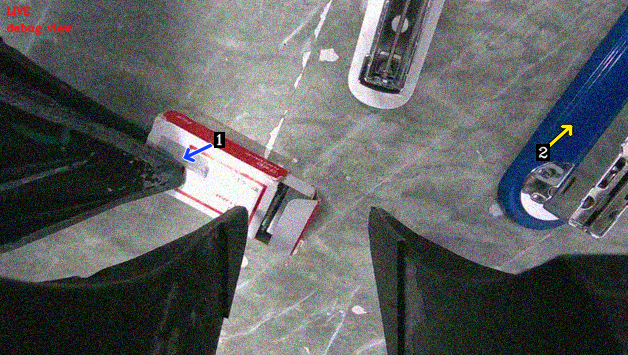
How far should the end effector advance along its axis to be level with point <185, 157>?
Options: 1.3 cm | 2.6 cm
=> 2.6 cm
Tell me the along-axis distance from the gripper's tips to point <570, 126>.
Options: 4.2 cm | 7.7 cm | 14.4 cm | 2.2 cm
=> 2.2 cm
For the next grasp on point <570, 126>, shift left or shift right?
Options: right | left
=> right
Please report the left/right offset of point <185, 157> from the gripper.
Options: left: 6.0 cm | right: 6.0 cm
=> left: 6.0 cm
